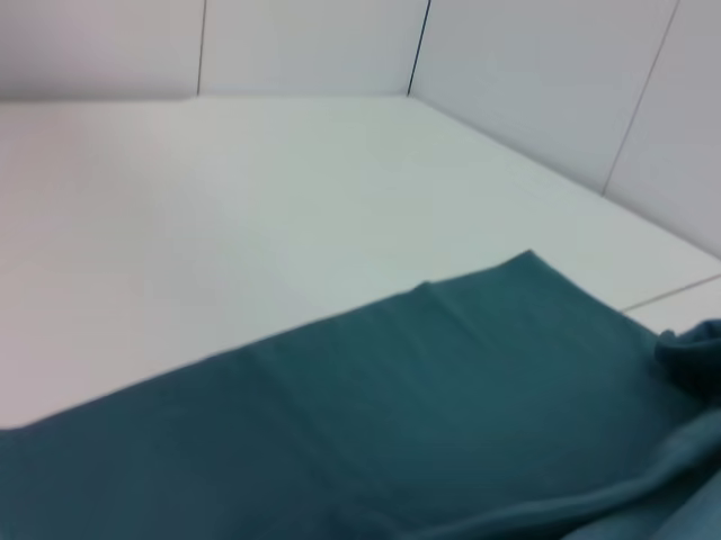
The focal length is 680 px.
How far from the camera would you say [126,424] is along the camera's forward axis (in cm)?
39.8

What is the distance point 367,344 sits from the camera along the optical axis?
20.29 inches

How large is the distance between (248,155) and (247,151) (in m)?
0.015

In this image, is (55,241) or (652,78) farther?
(652,78)

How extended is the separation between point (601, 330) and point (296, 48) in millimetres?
610

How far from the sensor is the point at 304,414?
17.16 inches

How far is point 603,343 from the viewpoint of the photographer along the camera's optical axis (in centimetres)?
58.0

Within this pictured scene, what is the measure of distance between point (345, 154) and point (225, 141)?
0.148 metres

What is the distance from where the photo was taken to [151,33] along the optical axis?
846 mm

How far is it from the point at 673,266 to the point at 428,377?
41.5cm

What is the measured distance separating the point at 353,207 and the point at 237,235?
0.152 meters

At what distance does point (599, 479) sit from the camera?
0.438 meters

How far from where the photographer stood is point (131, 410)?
0.409m

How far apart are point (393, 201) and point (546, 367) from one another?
0.970 ft

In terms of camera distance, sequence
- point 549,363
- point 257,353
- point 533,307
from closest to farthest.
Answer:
point 257,353
point 549,363
point 533,307

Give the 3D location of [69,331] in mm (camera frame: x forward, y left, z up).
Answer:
(463, 190, -38)

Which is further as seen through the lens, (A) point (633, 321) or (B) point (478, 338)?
(A) point (633, 321)

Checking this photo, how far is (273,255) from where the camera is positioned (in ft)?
1.989

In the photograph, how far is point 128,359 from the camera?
450mm

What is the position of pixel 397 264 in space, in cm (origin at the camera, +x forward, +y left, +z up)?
(63.9, -4.1, 0.9)

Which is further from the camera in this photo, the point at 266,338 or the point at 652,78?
the point at 652,78

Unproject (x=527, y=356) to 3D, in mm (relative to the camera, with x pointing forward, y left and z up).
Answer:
(545, -138, -65)

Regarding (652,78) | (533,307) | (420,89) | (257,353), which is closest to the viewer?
(257,353)
